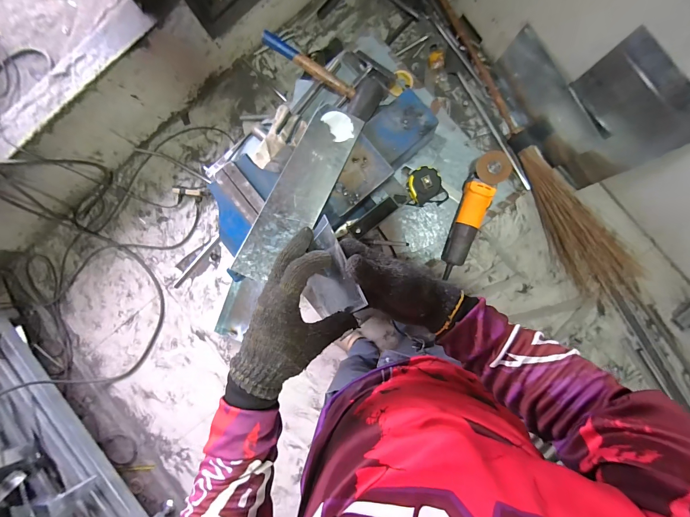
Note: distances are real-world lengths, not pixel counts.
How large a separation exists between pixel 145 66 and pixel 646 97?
5.514 feet

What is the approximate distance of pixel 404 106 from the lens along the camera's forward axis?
0.62 m

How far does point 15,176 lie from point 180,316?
2.594 ft

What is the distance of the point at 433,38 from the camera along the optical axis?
50.63 inches

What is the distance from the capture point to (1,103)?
3.764 ft

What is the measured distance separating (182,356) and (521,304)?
154.9 centimetres

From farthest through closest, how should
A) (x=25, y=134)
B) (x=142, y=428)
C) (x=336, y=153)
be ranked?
(x=142, y=428)
(x=25, y=134)
(x=336, y=153)

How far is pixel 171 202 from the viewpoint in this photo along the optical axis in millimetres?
1374

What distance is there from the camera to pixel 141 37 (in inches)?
40.16

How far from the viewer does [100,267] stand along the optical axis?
141.6 centimetres

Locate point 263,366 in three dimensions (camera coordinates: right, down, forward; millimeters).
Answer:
(-85, 113, 311)

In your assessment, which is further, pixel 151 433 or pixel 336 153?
pixel 151 433

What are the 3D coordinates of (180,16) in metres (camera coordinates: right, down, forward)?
(-0.582, -0.853, 1.046)

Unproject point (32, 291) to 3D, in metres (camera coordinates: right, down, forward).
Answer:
(-1.508, 0.157, 1.430)

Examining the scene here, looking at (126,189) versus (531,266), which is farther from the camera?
(126,189)

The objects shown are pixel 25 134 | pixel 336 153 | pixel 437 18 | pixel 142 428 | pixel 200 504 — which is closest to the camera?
pixel 200 504

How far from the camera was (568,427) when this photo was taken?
0.30m

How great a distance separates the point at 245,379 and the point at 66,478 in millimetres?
1626

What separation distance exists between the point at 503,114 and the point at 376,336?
1079mm

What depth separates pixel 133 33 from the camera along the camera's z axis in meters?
1.01

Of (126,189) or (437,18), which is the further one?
(126,189)

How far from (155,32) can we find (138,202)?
2.266 feet

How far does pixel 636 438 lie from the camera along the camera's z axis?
25.3 cm
